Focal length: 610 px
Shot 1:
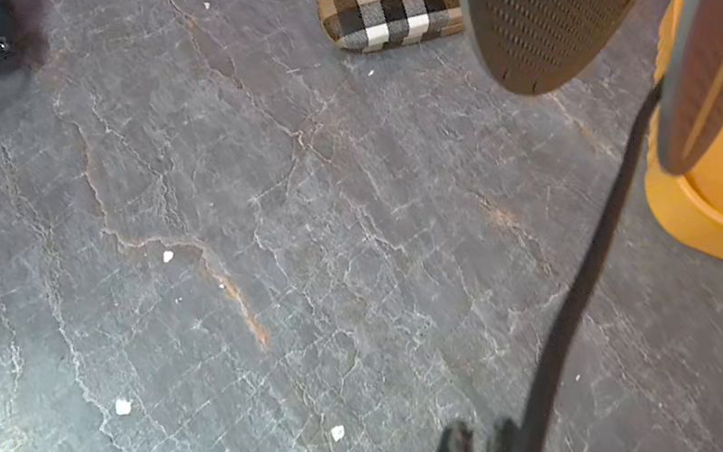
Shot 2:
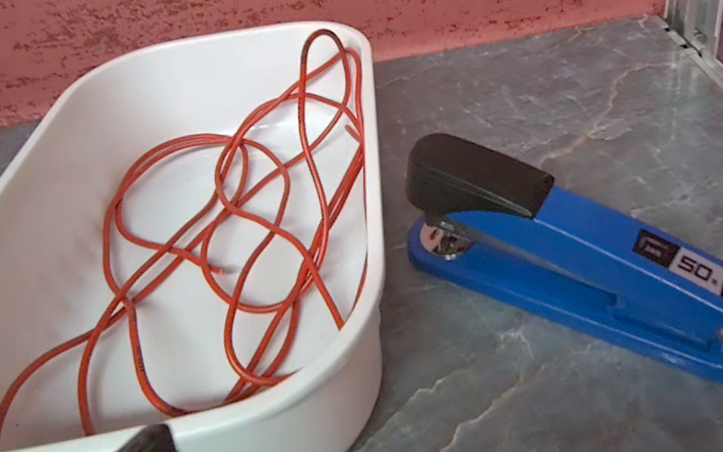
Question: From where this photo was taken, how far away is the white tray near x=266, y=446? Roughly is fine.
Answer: 20 cm

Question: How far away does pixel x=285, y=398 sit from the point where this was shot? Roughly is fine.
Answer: 19 cm

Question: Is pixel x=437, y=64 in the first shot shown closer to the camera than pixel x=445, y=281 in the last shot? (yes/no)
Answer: no

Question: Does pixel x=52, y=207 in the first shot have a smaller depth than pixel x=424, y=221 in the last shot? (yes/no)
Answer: no

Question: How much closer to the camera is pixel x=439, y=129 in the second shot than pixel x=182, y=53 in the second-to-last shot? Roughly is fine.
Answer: 9 cm

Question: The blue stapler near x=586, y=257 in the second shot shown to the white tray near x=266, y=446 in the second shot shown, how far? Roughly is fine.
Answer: 13 cm

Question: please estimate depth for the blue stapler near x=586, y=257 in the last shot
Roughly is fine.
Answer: 23 cm

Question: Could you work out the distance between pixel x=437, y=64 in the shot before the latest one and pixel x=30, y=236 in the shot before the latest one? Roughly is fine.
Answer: 29 cm

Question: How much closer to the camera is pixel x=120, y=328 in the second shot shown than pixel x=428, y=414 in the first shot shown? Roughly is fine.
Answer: 7 cm

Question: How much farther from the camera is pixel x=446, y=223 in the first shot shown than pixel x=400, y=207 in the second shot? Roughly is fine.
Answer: 9 cm

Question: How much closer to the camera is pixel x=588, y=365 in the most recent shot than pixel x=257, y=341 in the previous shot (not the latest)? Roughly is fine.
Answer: 15 cm

